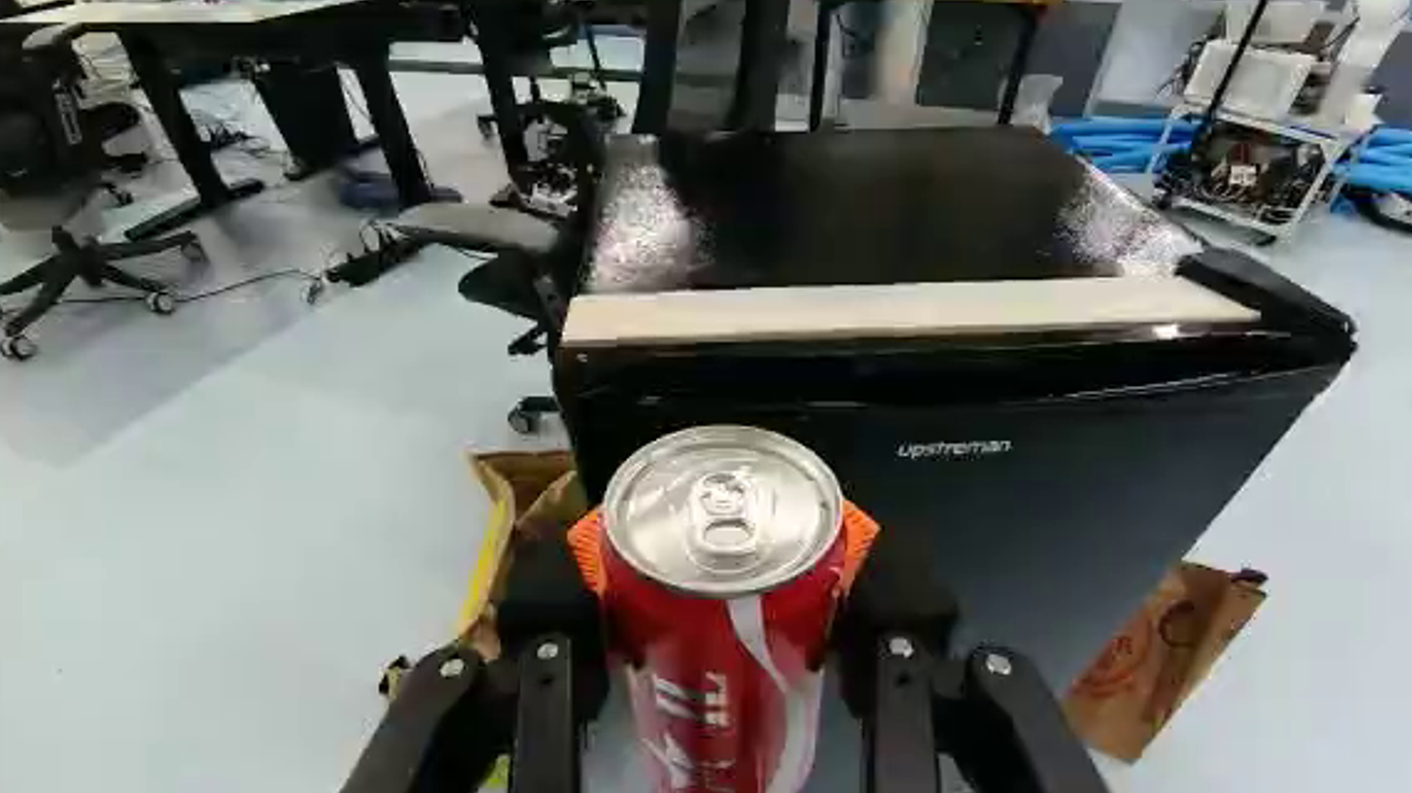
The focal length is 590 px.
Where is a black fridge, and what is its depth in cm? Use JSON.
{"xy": [1029, 370], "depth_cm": 35.4}
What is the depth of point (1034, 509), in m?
0.420
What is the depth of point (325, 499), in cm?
126.5
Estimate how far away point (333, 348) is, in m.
1.687
